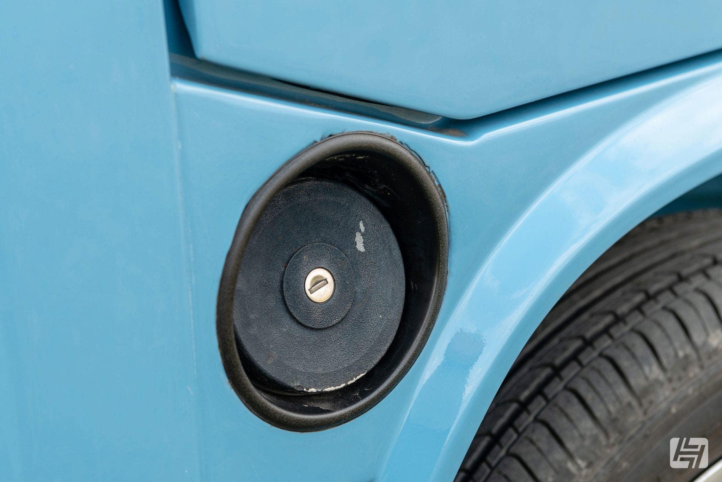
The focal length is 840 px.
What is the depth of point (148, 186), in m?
0.30
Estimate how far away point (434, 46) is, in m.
0.34
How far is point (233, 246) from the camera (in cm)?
32.2
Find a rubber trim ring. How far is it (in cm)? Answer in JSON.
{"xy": [237, 253], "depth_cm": 32.3}
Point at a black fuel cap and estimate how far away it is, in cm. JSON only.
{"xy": [318, 288], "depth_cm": 35.3}
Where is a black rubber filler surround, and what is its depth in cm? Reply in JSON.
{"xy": [418, 256], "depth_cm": 37.3}
